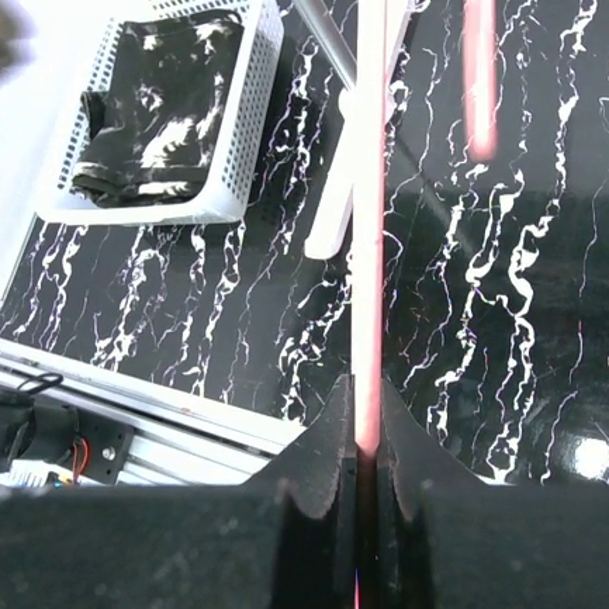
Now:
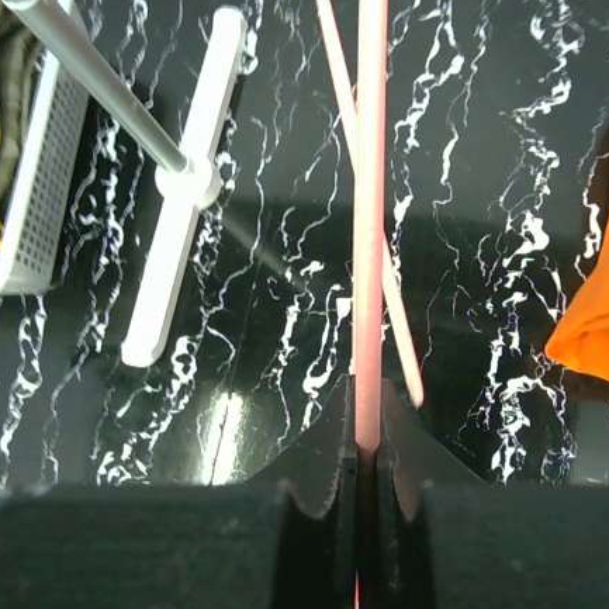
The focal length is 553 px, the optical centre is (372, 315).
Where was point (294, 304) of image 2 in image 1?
[459, 203]
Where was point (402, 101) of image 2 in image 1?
[569, 12]
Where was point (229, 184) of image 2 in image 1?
[402, 106]
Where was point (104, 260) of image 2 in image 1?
[293, 180]
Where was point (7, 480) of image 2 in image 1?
[209, 361]
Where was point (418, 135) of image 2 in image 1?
[584, 40]
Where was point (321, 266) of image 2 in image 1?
[485, 168]
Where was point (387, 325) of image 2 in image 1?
[551, 217]
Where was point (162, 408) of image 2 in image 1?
[336, 300]
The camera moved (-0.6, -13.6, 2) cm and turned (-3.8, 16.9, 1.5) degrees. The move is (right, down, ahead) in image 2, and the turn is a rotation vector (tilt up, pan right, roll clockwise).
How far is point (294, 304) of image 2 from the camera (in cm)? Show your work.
In image 1: (459, 203)
Lens distortion: small
Corrected for the turn = (459, 203) rotated by (3.8, -16.9, -1.5) degrees = (291, 164)
Disparity in y = 164 − 304 = -140 px
Pixels from centre = 164 − 315 = -151 px
Depth = (focal length × move down − pixels from centre × move ahead) / disparity = (553 × (-13.6) − (-151) × 2) / (-140) = (-7520.8 − (-302)) / (-140) = -7218.8 / (-140) = 51.6 cm
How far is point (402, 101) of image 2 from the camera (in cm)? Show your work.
In image 1: (569, 12)
Lens distortion: small
Corrected for the turn = (569, 12) rotated by (3.8, -16.9, -1.5) degrees = (394, -22)
Disparity in y = -22 − 101 = -123 px
Pixels from centre = -22 − 315 = -337 px
Depth = (focal length × move down − pixels from centre × move ahead) / disparity = (553 × (-13.6) − (-337) × 2) / (-123) = (-7520.8 − (-674)) / (-123) = -6846.8 / (-123) = 55.7 cm
